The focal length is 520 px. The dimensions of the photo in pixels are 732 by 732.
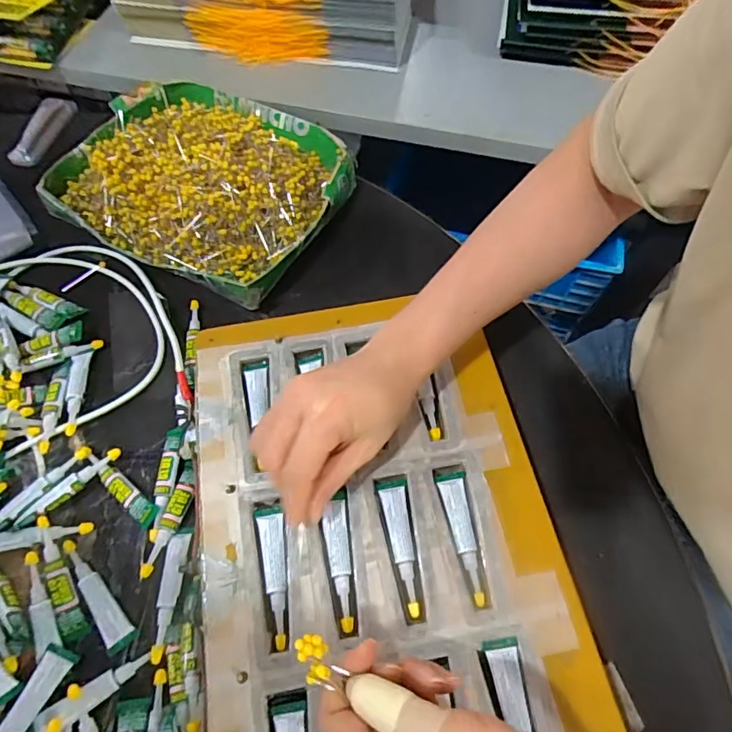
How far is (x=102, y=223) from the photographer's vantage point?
49.4 centimetres

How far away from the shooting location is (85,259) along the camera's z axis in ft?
1.626

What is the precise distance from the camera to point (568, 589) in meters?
0.318

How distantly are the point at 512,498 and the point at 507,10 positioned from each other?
1.763ft

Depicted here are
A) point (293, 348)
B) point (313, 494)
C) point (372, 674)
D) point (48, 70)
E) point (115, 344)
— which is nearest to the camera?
point (372, 674)

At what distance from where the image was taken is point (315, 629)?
311mm

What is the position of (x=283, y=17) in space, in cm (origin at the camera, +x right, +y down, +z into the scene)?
(-9.3, -39.4, 58.5)

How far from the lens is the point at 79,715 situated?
31.1 cm

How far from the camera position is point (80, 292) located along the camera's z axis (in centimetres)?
47.9

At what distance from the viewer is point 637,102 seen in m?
0.286

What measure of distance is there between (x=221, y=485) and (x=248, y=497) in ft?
0.069

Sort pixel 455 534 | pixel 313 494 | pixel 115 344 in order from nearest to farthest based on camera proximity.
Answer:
1. pixel 313 494
2. pixel 455 534
3. pixel 115 344

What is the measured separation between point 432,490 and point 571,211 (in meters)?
0.208

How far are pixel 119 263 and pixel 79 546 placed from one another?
255 millimetres

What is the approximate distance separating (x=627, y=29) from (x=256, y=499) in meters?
0.621

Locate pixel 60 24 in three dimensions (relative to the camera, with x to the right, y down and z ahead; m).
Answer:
(-0.379, -0.423, 0.642)

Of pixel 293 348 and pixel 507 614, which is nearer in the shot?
pixel 507 614

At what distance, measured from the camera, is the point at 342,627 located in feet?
1.033

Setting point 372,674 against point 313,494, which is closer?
point 372,674

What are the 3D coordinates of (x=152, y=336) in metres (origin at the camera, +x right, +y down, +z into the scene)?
(-0.188, -0.026, 0.456)

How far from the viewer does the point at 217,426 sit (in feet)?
1.225

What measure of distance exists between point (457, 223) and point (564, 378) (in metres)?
0.377

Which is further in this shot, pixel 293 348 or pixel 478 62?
pixel 478 62
